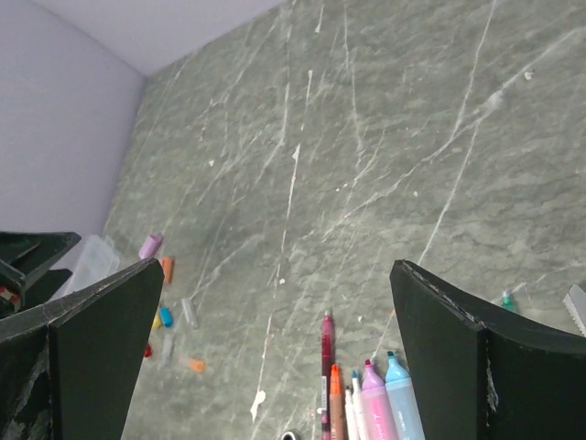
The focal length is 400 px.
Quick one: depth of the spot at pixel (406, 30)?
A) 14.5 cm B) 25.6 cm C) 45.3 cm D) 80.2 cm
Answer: C
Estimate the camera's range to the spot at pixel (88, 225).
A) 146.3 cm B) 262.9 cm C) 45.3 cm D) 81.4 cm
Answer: D
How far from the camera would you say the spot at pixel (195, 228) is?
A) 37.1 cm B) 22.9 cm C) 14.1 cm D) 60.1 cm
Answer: D
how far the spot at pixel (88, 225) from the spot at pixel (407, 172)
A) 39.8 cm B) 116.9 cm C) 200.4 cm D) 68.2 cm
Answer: D
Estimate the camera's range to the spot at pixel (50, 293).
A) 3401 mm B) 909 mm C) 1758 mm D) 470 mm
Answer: D
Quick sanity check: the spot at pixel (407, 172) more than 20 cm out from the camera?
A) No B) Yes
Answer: B
